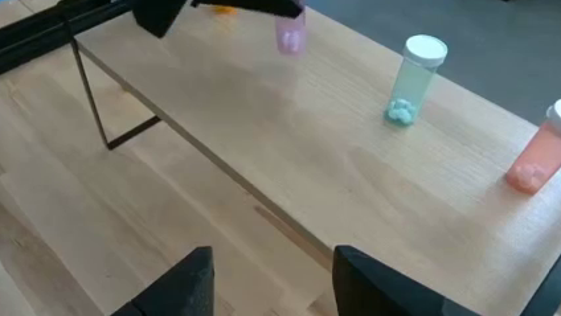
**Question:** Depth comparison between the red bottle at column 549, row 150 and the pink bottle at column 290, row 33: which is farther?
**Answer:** The pink bottle

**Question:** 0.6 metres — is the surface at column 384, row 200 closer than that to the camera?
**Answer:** Yes

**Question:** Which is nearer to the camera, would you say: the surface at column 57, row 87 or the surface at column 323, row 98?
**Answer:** The surface at column 323, row 98

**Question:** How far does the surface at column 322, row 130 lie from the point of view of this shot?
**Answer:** 0.33 metres

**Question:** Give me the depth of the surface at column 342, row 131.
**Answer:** 0.33 metres

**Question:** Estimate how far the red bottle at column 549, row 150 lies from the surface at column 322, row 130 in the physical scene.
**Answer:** 0.14 metres

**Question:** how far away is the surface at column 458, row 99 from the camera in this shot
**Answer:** 0.36 metres

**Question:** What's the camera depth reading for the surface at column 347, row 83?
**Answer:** 0.36 metres

